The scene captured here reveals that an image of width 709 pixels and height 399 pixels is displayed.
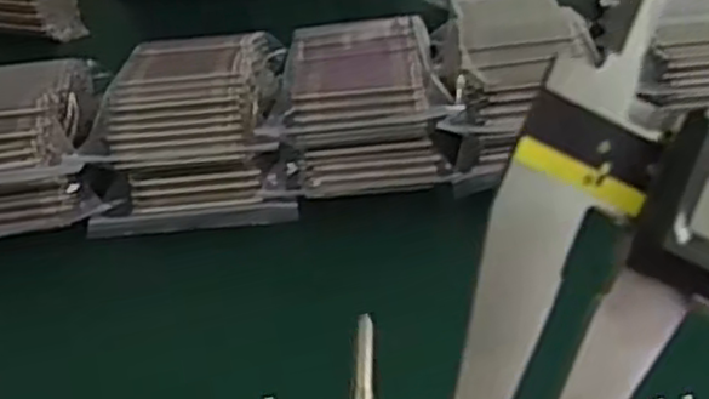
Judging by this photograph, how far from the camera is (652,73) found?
25.00 inches

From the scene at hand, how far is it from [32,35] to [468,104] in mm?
580

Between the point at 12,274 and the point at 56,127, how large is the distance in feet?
0.398

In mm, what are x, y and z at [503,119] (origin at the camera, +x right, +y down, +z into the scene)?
(108, -58, 621)

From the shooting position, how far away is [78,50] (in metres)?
1.184

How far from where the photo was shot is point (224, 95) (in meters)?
0.659

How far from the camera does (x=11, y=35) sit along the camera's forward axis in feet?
3.283

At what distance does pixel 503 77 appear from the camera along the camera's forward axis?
63.1 centimetres

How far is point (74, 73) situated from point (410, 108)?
29.1cm

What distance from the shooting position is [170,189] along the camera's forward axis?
67.3cm

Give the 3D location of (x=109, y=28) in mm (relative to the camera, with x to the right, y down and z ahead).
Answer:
(-323, -229, 1204)

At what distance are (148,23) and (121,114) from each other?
0.523 meters

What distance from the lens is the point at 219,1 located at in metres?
1.065

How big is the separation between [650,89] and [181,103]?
349 mm

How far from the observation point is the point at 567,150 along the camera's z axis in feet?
0.440

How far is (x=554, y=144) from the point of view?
0.134 metres

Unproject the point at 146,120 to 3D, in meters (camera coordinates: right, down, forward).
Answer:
(-0.152, -0.059, 0.663)
